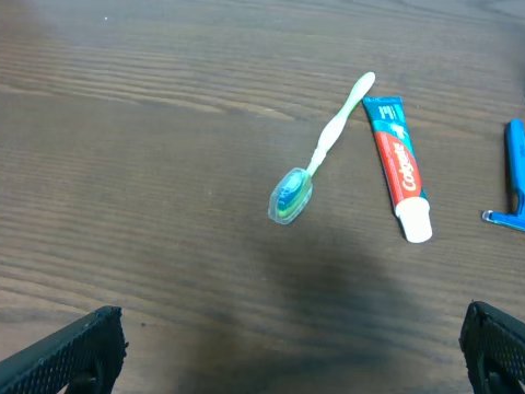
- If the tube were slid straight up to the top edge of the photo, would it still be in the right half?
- yes
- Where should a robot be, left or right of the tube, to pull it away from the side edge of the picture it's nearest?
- left
